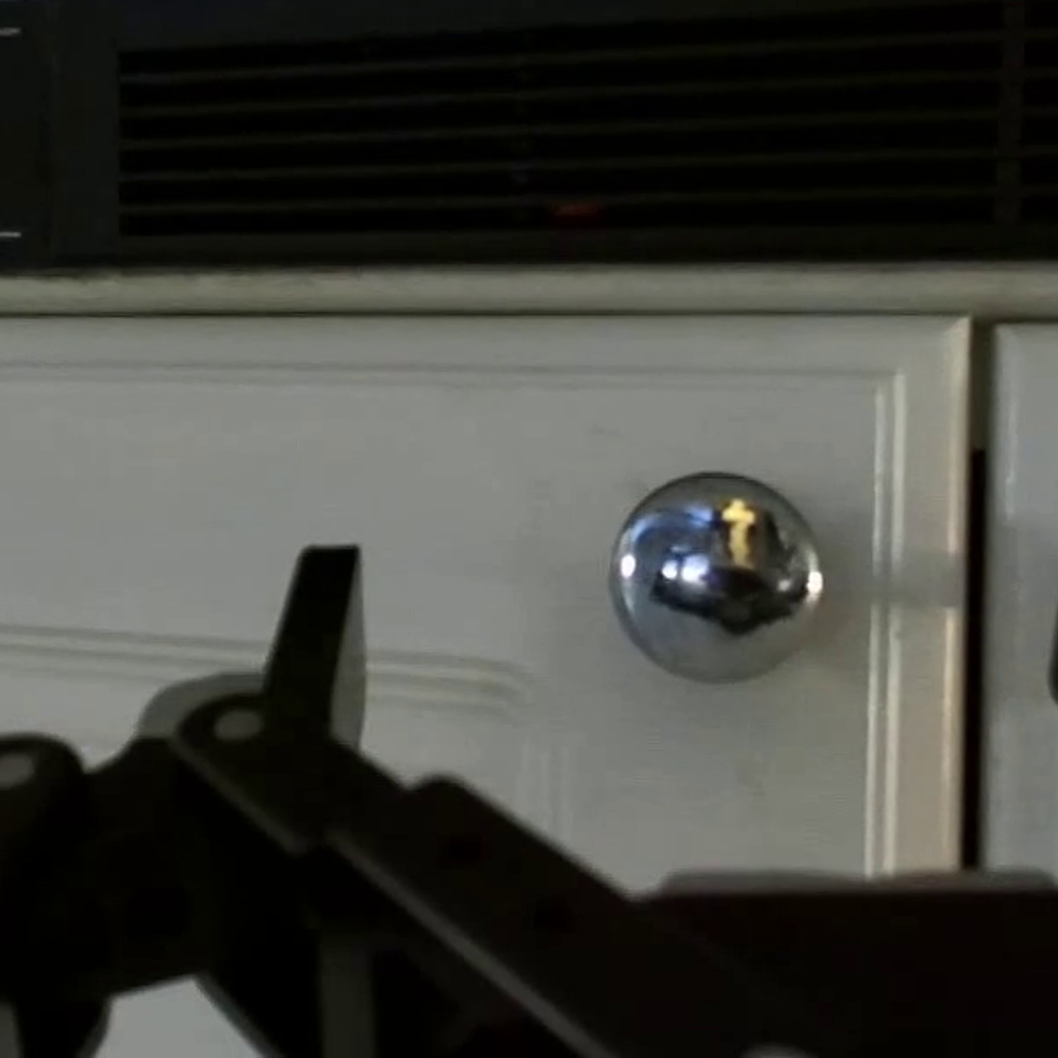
Prompt: What does the round chrome knob at (713, 576) measure across? Roughly is fine.
Response: roughly 0.03 m

Prompt: The round chrome knob at (713, 576) is how far from the camera? Roughly is fine.
Response: roughly 0.20 m

